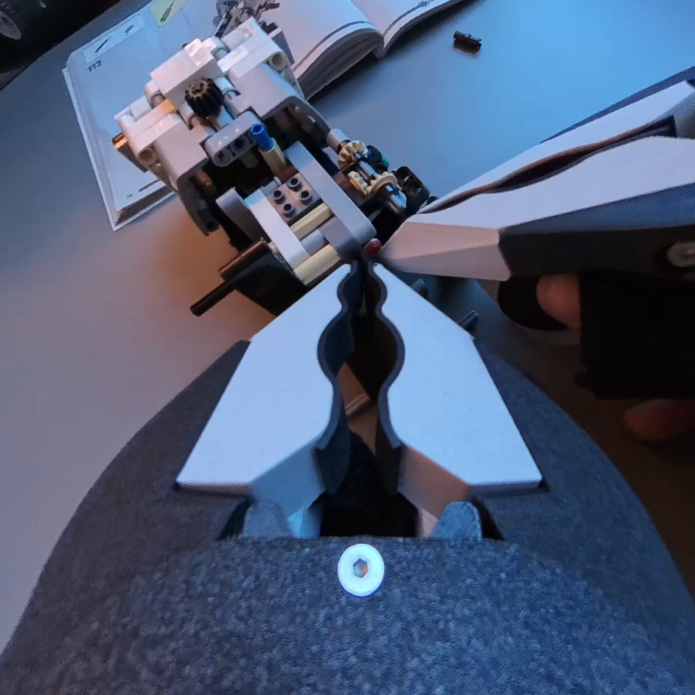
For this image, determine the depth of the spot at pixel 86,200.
23.8 centimetres
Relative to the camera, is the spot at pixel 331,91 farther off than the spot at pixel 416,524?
yes
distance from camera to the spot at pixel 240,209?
13.8 centimetres
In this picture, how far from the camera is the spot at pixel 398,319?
10.4 centimetres
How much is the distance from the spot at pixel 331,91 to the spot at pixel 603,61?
14.2 centimetres
